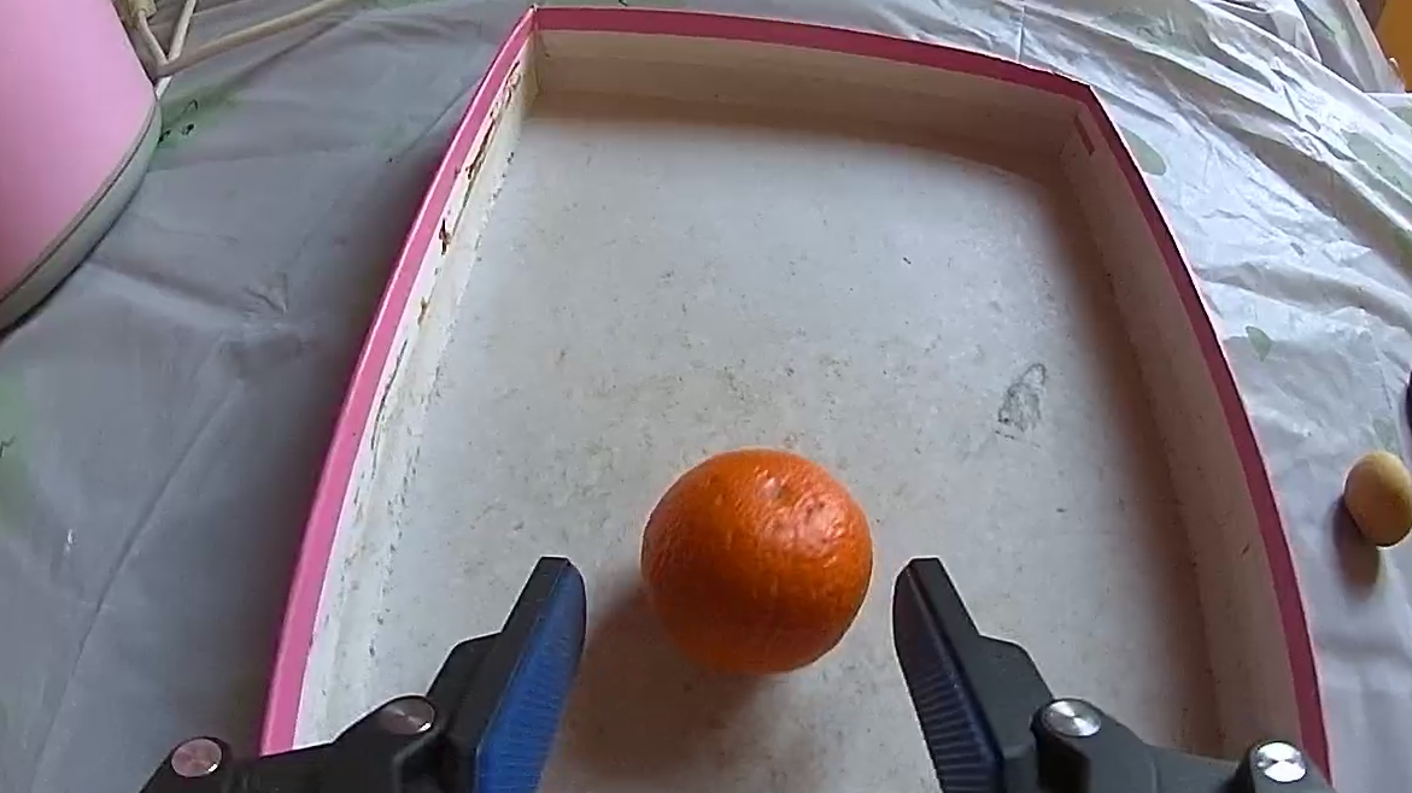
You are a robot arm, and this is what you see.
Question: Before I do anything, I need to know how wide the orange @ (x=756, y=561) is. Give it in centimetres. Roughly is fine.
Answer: 4

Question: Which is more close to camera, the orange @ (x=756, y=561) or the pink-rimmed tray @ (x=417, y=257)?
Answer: orange

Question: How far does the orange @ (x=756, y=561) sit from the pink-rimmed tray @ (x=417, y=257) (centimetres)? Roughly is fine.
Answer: 10

